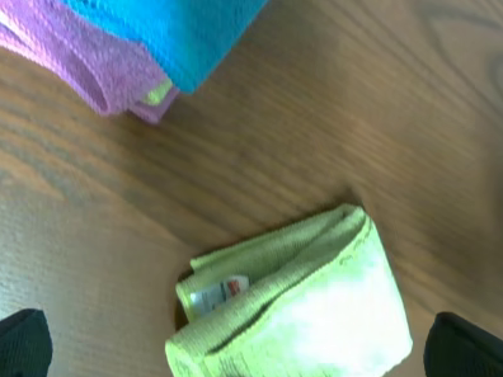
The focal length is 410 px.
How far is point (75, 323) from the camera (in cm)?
24.4
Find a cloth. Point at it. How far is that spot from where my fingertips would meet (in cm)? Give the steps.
Where the fingertips would meet: pixel (230, 332), depth ≈ 9.5 cm
Cloth: pixel (302, 339), depth ≈ 26.8 cm
Ahead = object depth - fingertip depth = 26.8 - 9.5 = 17.3 cm
Right of the fingertips ≈ 4.6 cm
Down from the fingertips ≈ 6.6 cm
Distance = sqrt(ahead^2 + right^2 + down^2) = sqrt(17.3^2 + 4.6^2 + 6.6^2) = 19.1 cm
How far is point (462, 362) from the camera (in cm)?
8.1
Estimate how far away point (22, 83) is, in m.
0.234
